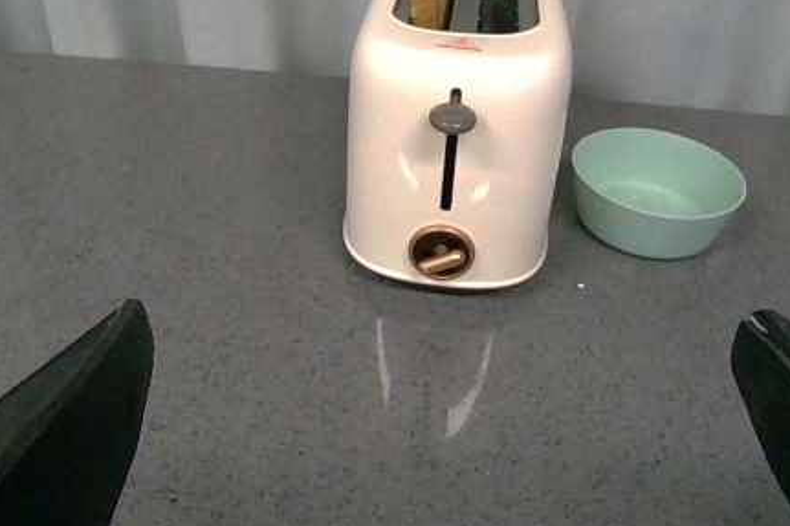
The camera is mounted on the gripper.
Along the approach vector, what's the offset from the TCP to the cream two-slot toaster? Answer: Roughly 26.0 centimetres.
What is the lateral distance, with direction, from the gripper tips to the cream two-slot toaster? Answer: Right by 3.6 centimetres.
